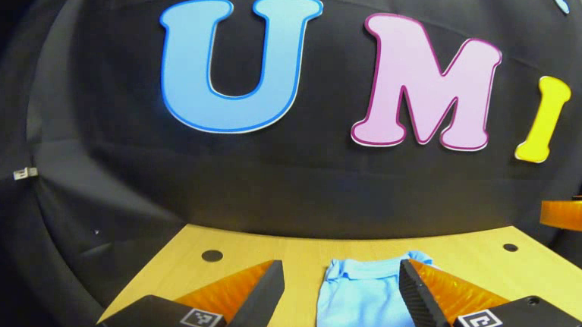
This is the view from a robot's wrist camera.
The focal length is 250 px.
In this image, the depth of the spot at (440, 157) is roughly 0.450 metres.
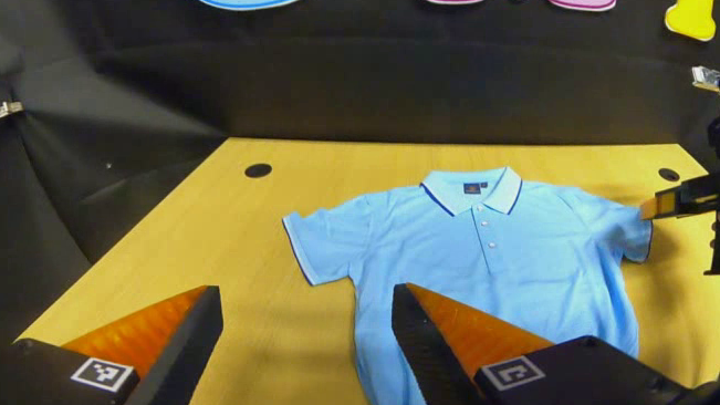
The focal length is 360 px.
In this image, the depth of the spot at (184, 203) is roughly 0.545 metres.
